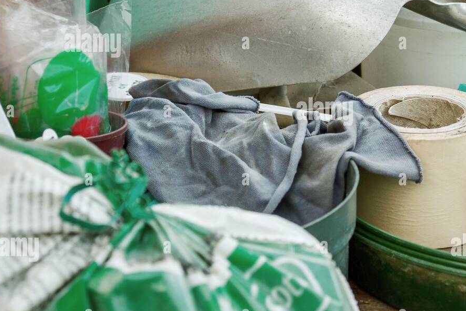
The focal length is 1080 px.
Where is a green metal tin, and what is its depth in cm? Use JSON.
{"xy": [339, 221], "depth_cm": 82.0}
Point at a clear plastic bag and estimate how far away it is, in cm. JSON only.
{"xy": [116, 49], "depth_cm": 100.7}
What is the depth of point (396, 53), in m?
1.173
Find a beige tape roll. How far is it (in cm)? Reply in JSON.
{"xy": [443, 166], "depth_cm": 92.8}
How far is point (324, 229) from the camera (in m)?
0.806
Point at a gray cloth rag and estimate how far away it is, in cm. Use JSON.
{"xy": [256, 150], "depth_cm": 92.3}
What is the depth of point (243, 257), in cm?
70.2
